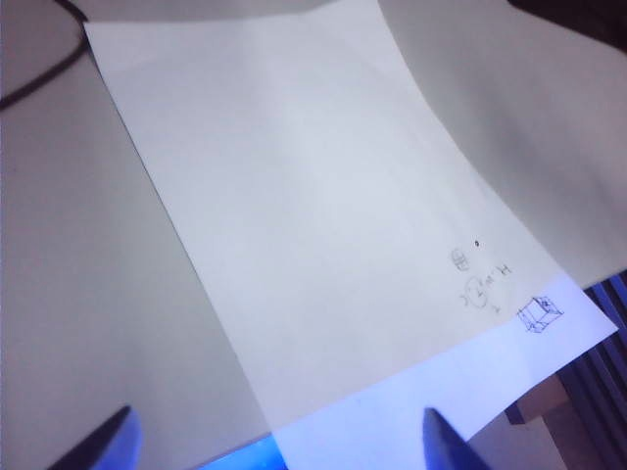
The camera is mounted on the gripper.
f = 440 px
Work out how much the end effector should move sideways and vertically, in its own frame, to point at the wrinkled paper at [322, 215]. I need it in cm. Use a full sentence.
The sideways and vertical offset from the gripper's axis to the wrinkled paper at [322, 215] is 0.8 centimetres right and 3.4 centimetres down.

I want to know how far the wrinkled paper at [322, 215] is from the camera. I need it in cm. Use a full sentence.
The depth of the wrinkled paper at [322, 215] is 25.5 centimetres.

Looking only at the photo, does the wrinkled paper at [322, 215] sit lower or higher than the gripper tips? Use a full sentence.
In the photo, the wrinkled paper at [322, 215] appears higher than the gripper tips.

